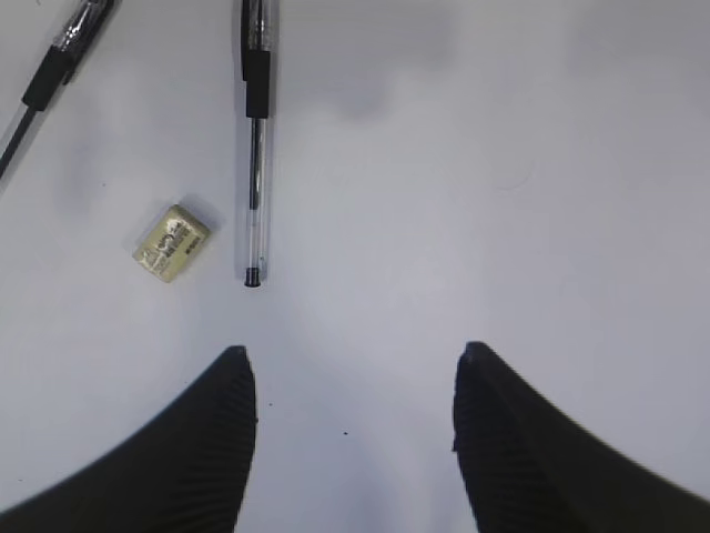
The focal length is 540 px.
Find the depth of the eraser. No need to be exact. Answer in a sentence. Relative to the camera, the eraser sits at a depth of 26 centimetres.
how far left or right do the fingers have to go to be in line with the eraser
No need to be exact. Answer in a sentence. The sideways correction needed to align the end effector with the eraser is 8 centimetres to the left.
